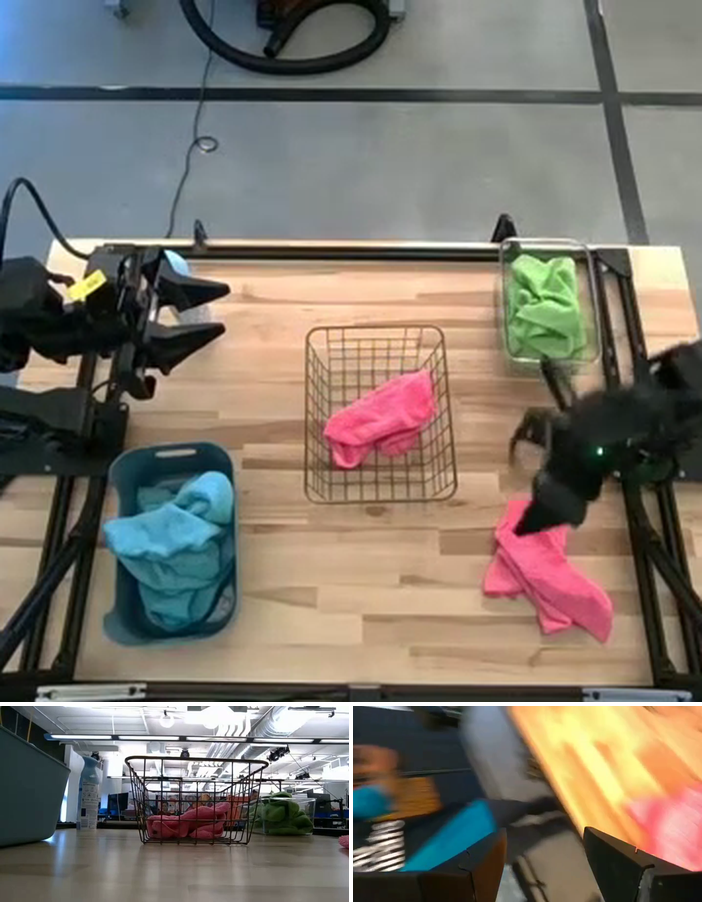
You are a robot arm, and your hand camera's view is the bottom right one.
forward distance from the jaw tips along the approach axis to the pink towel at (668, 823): 16.2 cm.
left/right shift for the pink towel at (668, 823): Right: 21.5 cm.
